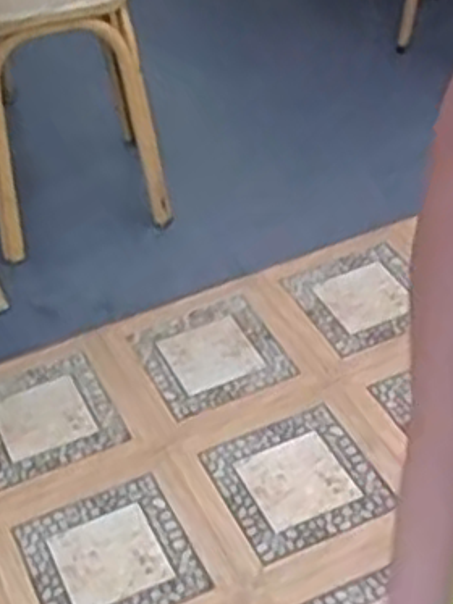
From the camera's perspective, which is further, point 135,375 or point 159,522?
point 135,375

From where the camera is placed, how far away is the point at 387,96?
2.15m

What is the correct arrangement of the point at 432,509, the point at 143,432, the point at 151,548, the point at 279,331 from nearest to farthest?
the point at 432,509 → the point at 151,548 → the point at 143,432 → the point at 279,331

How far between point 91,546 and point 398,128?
3.868ft

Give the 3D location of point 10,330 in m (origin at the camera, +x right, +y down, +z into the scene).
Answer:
(-0.366, 0.048, 1.672)

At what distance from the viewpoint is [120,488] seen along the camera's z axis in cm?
142.2

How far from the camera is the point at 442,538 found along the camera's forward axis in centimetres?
39.7

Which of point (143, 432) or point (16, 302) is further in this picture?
point (16, 302)

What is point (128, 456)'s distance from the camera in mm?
1464

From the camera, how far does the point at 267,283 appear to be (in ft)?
5.65

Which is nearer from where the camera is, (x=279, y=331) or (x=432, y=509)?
(x=432, y=509)

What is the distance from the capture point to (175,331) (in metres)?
1.65

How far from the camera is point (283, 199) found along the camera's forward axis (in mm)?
1987

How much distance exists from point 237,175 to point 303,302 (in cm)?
36.9

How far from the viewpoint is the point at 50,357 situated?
1614 millimetres

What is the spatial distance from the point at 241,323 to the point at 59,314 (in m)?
0.32

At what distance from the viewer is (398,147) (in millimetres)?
2094

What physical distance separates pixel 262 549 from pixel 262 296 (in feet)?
1.64

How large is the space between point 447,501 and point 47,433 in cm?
114.9

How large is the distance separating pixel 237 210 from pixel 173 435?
1.926 ft

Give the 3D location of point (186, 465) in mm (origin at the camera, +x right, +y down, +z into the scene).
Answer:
(-58, 241, 1447)

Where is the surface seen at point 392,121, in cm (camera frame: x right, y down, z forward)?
(34.7, -37.7, 214.2)

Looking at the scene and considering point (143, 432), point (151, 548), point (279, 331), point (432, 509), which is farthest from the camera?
point (279, 331)
